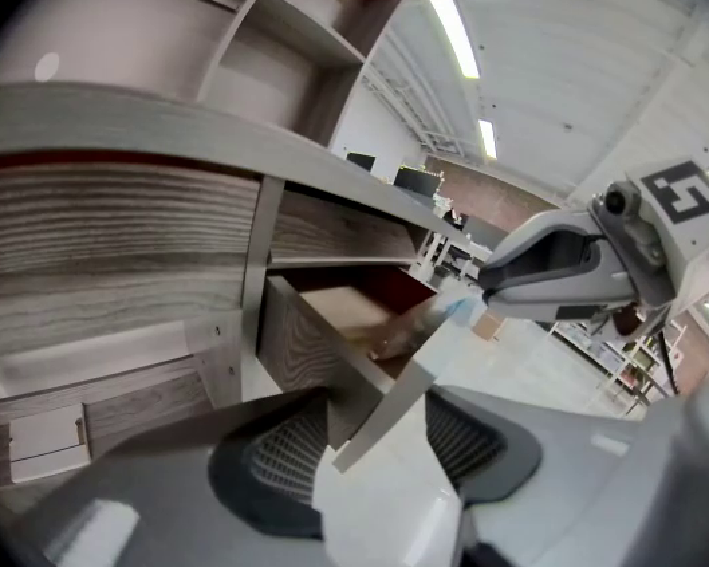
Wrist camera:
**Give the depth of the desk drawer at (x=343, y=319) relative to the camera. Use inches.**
The camera is 8.2 inches from the desk drawer at (x=343, y=319).

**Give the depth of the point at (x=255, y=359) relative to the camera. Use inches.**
The camera is 5.5 inches from the point at (x=255, y=359).

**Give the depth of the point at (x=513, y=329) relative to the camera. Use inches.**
The camera is 88.3 inches from the point at (x=513, y=329).

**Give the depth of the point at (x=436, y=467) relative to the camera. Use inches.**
The camera is 22.9 inches from the point at (x=436, y=467).

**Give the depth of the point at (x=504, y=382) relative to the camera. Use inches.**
The camera is 46.9 inches from the point at (x=504, y=382).

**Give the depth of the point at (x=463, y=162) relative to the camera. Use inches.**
The camera is 167.1 inches from the point at (x=463, y=162).

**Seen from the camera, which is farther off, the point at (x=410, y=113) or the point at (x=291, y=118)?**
The point at (x=410, y=113) is the farther one.

